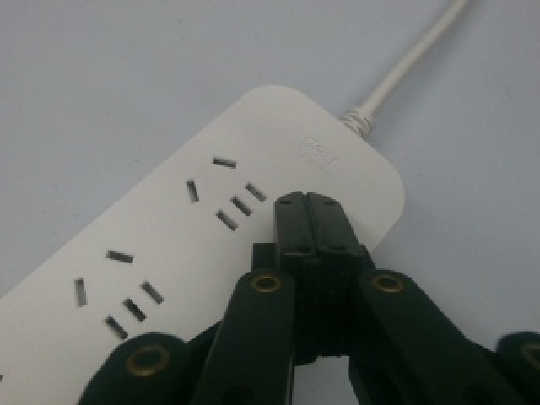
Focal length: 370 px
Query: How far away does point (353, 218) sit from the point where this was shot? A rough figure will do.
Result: 12 cm, roughly.
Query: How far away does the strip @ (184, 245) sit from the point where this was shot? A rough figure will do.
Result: 11 cm, roughly.
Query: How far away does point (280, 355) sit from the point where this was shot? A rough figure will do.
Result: 5 cm, roughly.
